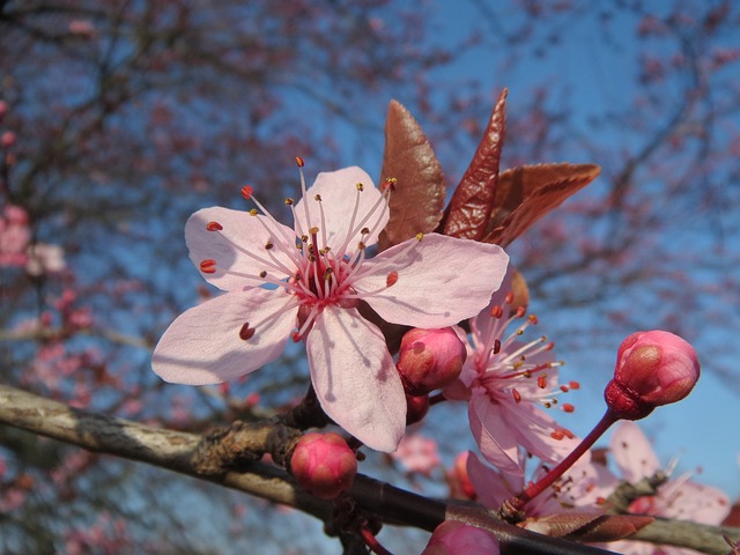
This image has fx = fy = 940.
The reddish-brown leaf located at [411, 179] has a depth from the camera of 0.064 metres.
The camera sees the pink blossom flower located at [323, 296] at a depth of 0.067 metres.
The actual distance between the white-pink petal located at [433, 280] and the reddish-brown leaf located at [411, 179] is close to 0.007 metres.
